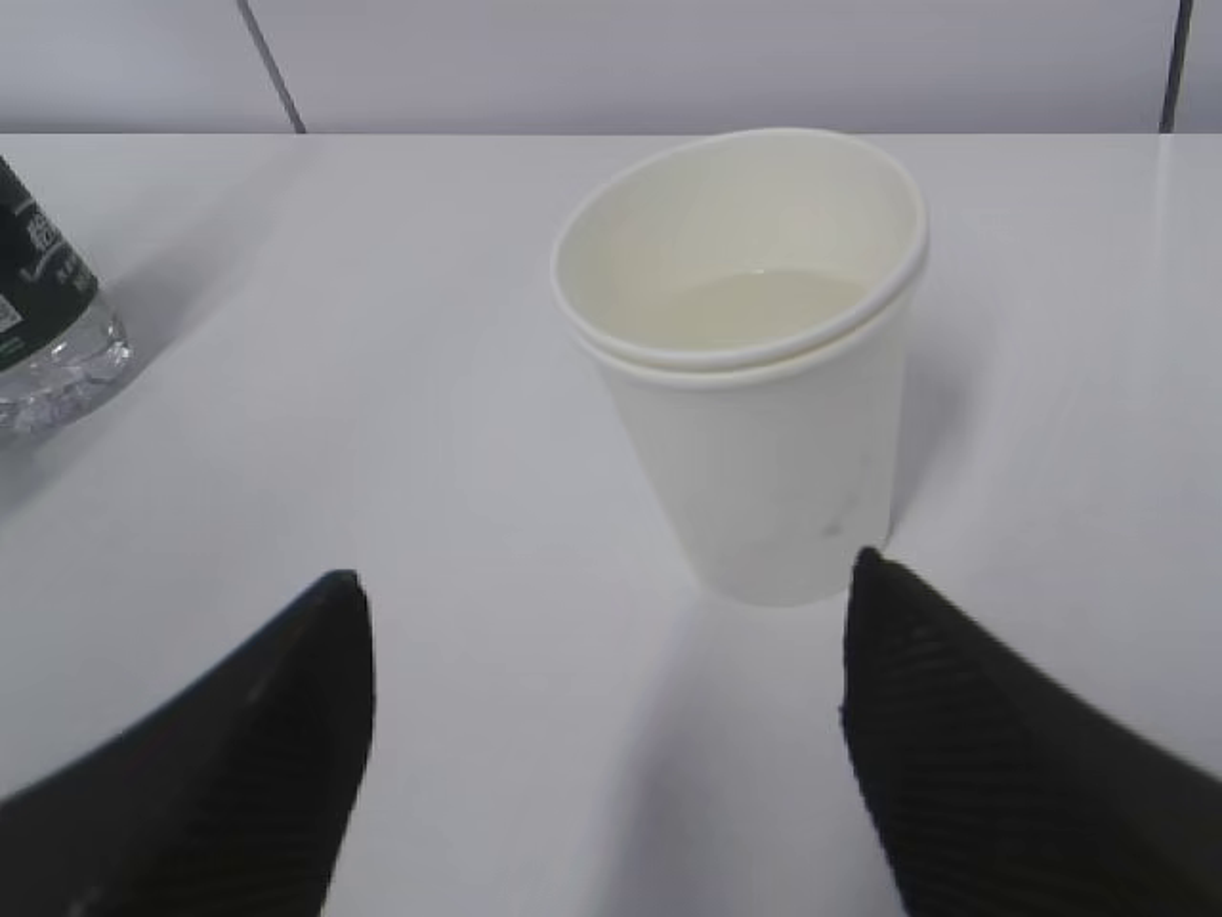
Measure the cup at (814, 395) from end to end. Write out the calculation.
True span ≈ 10.2 cm
Opposite edges: (685, 145), (886, 533)
Span in pixels = √((886 − 685)² + (533 − 145)²) = 437 px
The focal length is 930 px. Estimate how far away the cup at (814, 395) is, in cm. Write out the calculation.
Distance from the camera = focal length × true span / span in pixels = 930 × 10.2 / 437 = 21.7 cm
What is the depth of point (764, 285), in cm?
21.8
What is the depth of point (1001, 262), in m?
0.29
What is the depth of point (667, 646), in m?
0.22
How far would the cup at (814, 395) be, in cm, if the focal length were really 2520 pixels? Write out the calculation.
Distance from the camera = focal length × true span / span in pixels = 2520 × 10.2 / 437 = 58.8 cm
